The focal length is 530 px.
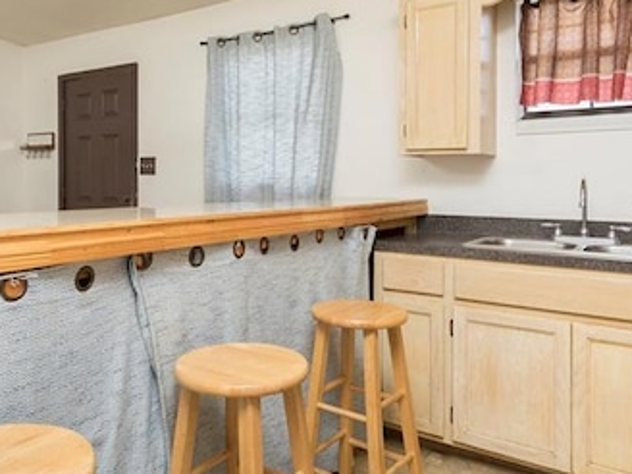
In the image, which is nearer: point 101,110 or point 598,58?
point 598,58

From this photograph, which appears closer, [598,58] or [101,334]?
[101,334]

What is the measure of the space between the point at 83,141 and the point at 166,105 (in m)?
0.98

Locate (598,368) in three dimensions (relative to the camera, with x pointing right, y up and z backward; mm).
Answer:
(946, -437, -2035)

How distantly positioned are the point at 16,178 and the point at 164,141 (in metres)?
1.77

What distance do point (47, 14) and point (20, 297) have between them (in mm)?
3469

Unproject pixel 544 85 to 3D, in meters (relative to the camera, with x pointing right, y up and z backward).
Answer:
(1.03, 0.71, -2.56)

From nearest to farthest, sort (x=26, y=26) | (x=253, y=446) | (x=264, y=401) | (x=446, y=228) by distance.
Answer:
(x=253, y=446)
(x=264, y=401)
(x=446, y=228)
(x=26, y=26)

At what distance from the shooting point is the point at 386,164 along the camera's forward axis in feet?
9.91

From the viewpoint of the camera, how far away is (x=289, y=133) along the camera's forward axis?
10.4ft

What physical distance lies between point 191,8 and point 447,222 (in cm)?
226

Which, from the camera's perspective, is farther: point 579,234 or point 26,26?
point 26,26

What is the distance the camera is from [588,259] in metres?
2.02

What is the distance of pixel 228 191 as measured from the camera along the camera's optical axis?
135 inches

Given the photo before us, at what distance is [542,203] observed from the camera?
2.66 m

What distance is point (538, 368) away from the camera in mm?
2128

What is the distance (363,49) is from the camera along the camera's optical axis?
298cm

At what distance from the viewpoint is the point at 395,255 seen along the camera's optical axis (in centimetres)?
235

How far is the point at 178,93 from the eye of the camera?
3.68m

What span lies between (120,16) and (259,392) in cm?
346

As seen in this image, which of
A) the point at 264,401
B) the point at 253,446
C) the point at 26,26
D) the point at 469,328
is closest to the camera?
the point at 253,446

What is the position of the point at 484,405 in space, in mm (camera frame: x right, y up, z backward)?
(624, -633, -2230)

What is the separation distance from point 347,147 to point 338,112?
0.69 ft
